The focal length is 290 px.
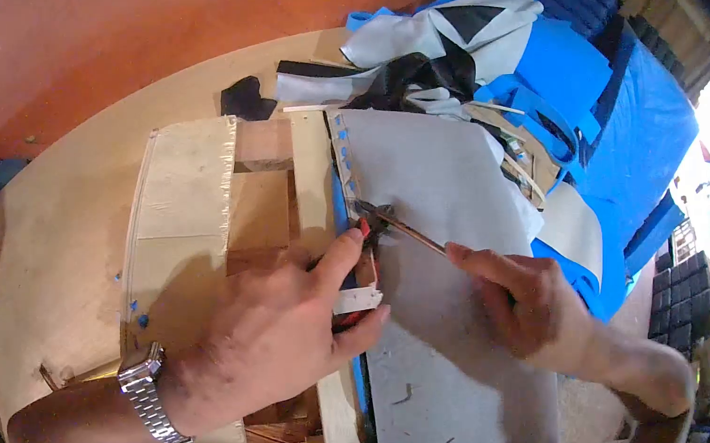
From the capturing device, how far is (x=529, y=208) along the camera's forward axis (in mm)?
902

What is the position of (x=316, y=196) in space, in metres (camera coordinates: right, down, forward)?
(-0.031, -0.021, 0.239)

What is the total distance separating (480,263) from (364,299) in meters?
0.082

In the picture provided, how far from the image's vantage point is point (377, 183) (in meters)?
0.247

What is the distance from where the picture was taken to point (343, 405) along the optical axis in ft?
0.556

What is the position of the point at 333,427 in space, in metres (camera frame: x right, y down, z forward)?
(-0.012, 0.140, 0.161)

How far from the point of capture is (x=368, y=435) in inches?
6.27

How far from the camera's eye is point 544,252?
1.525m

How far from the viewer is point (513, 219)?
0.894ft

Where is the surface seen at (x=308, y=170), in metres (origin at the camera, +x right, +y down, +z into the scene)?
(-0.040, -0.045, 0.251)

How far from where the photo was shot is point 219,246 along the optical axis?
7.91 inches

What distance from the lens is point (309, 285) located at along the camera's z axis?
0.159 meters

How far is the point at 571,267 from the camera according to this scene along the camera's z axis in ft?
5.387
